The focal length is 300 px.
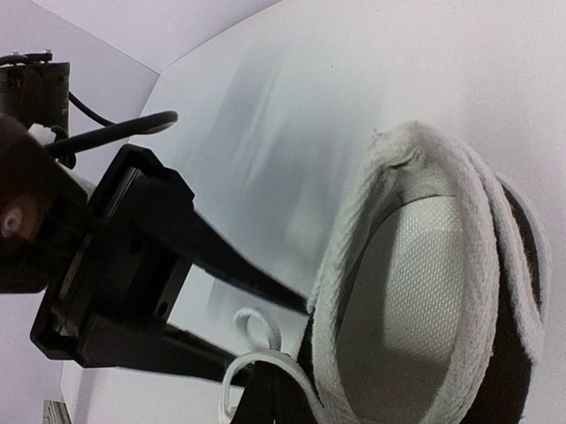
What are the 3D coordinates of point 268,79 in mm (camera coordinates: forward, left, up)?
(262, 8, 123)

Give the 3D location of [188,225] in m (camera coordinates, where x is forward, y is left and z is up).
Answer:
(0.111, 0.033, -0.005)

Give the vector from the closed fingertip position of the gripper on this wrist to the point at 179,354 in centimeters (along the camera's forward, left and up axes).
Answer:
(0.5, 3.5, 0.1)

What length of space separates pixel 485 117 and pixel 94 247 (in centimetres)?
18.5

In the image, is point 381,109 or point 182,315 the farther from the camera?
point 182,315

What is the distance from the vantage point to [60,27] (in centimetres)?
41.9

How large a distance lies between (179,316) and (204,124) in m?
0.201

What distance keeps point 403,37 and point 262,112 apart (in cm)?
13.0

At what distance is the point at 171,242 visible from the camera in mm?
108

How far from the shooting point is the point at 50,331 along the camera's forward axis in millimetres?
98

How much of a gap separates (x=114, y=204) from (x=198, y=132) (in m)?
0.227

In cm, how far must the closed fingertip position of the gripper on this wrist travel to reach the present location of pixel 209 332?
12.3

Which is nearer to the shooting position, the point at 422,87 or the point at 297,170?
the point at 422,87

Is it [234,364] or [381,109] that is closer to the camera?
[234,364]

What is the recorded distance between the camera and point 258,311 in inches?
6.93

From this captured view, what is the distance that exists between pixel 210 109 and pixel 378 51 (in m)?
0.201

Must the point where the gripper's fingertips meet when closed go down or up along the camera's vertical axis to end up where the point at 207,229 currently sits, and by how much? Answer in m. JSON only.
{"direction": "up", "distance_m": 0.046}

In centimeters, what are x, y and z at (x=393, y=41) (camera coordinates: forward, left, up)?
(17.6, -8.0, 11.8)

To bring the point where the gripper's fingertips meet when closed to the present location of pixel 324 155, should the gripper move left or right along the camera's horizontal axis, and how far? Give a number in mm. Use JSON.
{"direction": "right", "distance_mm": 30}

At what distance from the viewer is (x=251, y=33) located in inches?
12.98

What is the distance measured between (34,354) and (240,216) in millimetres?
569

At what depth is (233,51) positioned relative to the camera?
0.343m

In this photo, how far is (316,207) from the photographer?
177 mm

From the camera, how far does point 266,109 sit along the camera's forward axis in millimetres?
247

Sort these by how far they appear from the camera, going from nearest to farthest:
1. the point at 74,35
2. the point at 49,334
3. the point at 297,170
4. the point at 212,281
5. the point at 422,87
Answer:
the point at 49,334
the point at 422,87
the point at 297,170
the point at 212,281
the point at 74,35

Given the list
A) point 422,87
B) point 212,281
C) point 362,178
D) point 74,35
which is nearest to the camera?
point 362,178

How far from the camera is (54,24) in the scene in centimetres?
40.8
